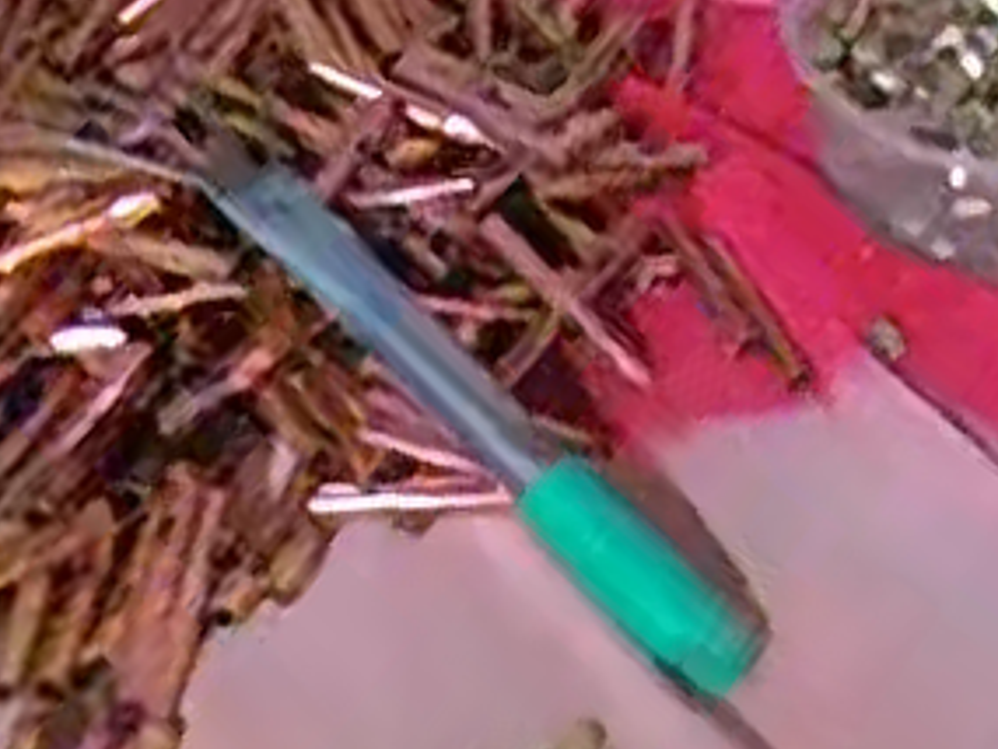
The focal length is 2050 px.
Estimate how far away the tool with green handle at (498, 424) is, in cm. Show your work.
Endpoints: (209, 164), (744, 677)
True span ~ 24.3 cm
Span in the image = sqrt((744 - 209)**2 + (677 - 164)**2) = 741 px
Depth = focal length * true span / span in the image = 2050 * 24.3 / 741 = 67.2 cm
